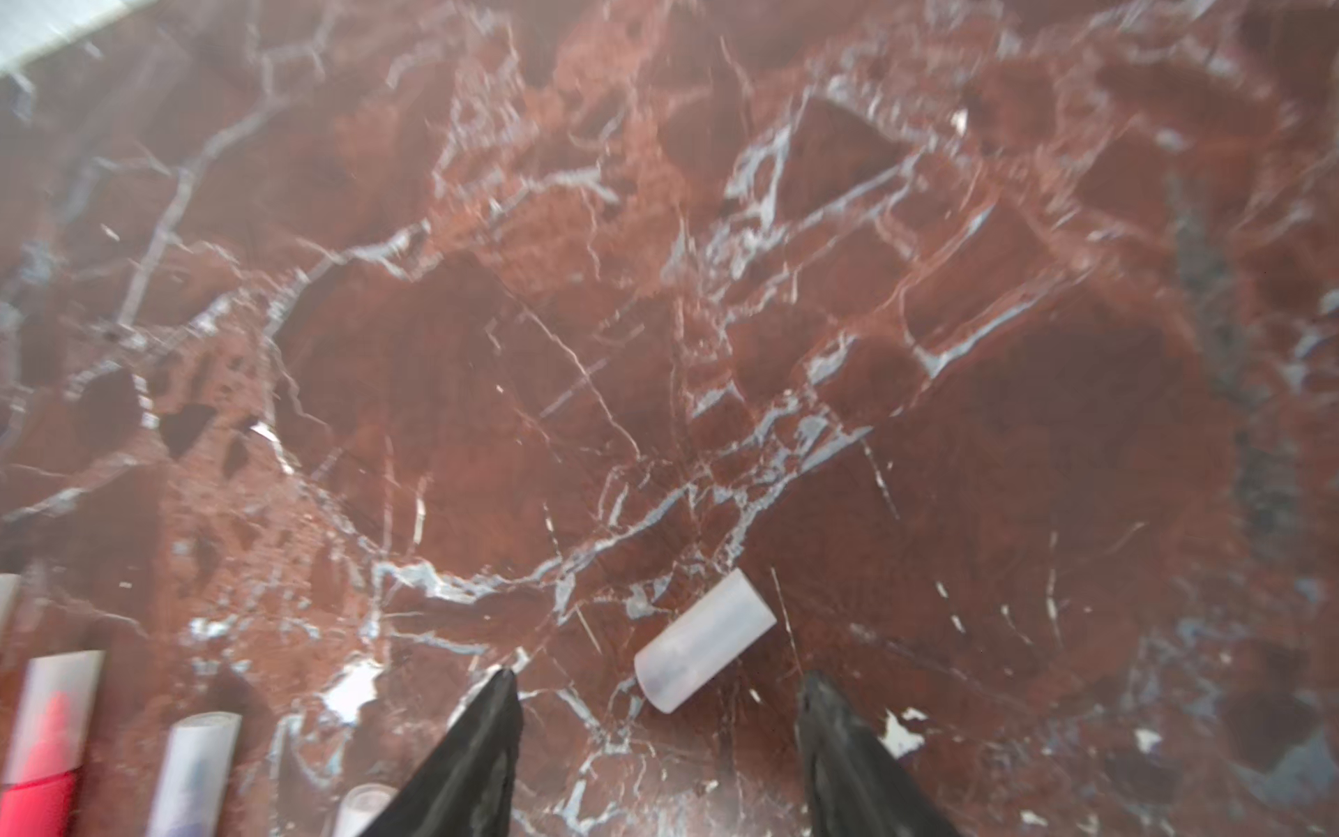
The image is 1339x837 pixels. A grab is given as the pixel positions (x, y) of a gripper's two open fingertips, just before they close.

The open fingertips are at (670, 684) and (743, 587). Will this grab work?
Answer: No

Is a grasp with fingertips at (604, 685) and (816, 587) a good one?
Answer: No

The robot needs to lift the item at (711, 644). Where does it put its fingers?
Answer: [[674, 582], [742, 693]]

